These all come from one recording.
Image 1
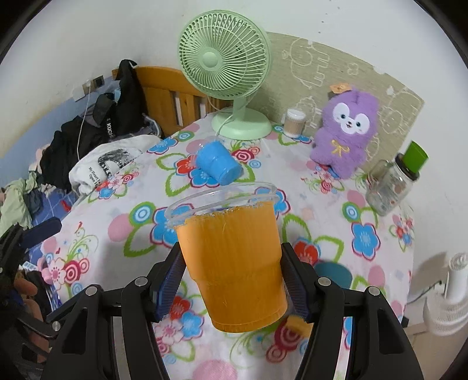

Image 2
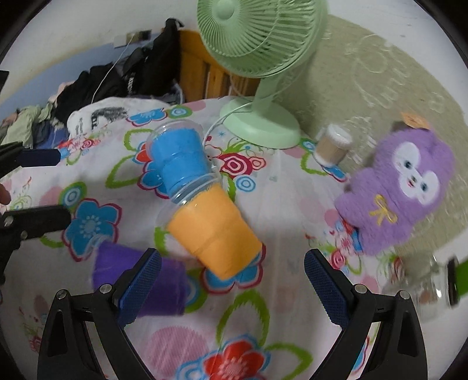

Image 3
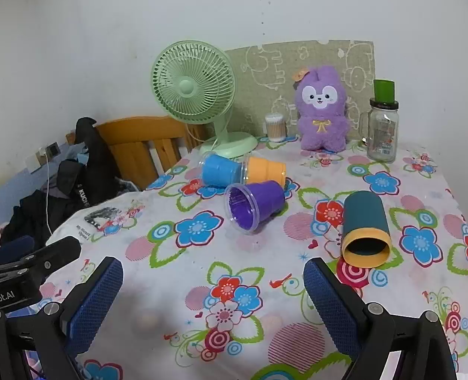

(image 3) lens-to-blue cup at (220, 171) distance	46 centimeters.
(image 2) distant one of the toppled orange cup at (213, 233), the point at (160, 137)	The point at (160, 137).
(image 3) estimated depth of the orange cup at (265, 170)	41 centimeters.
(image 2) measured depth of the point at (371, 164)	26 centimeters.
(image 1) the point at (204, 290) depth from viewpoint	9 centimeters.
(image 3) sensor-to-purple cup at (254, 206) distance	32 centimeters.
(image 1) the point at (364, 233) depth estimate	30 centimeters.
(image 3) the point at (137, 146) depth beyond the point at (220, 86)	44 centimeters.
